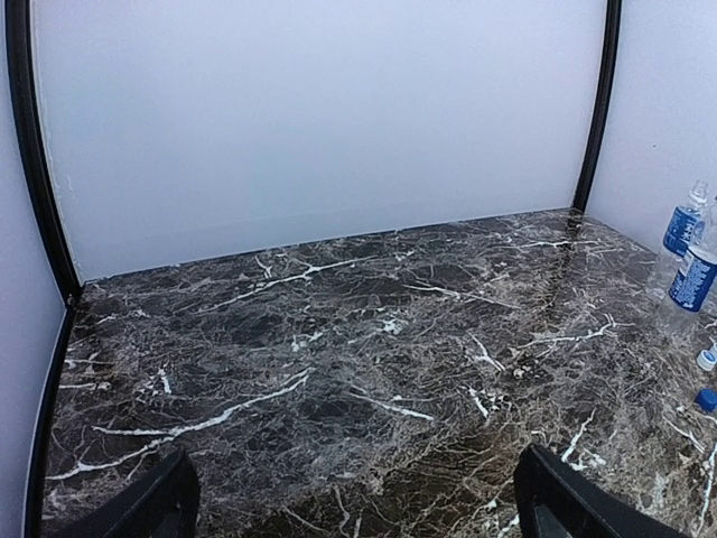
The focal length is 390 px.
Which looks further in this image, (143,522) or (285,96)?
(285,96)

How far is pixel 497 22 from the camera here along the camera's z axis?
599mm

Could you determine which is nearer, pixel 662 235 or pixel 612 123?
pixel 662 235

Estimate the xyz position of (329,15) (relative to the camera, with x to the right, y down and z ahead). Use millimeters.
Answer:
(-29, -388, 496)

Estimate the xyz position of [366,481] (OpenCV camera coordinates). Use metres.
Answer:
(0.014, 0.170, 0.279)

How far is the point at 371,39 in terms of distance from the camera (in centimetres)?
53.9

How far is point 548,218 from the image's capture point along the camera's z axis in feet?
2.647

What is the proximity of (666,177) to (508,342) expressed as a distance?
697 millimetres

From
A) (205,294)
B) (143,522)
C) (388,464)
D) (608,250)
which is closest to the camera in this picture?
(143,522)

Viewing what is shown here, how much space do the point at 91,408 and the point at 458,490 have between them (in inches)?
13.93

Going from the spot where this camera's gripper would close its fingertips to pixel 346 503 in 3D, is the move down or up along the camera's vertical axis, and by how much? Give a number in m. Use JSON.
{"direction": "down", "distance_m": 0.126}

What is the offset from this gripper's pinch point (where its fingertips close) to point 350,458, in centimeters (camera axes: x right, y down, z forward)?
(-0.2, 10.5, 20.6)

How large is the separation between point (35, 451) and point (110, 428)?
0.314ft

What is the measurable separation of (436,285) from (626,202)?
68.6 centimetres

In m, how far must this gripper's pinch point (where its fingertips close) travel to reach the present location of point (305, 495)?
0.215

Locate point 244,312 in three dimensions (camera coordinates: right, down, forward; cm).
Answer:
(-13.0, 5.2, 46.5)

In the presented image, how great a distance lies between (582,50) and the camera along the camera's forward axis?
70.6 cm

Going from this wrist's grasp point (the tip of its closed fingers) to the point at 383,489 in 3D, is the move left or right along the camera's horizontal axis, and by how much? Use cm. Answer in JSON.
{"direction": "right", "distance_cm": 2.5}

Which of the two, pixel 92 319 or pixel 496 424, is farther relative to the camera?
pixel 92 319

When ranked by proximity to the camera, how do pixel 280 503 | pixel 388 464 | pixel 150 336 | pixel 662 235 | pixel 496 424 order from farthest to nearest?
pixel 662 235 > pixel 150 336 > pixel 496 424 > pixel 388 464 > pixel 280 503

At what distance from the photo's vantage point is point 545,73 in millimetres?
698

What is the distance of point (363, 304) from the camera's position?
0.493 meters

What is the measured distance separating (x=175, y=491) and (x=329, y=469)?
9.38 inches

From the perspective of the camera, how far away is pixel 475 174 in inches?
29.55

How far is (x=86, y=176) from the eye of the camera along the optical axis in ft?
1.530

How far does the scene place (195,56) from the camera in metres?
0.455

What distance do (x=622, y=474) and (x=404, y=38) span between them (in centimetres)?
67.0
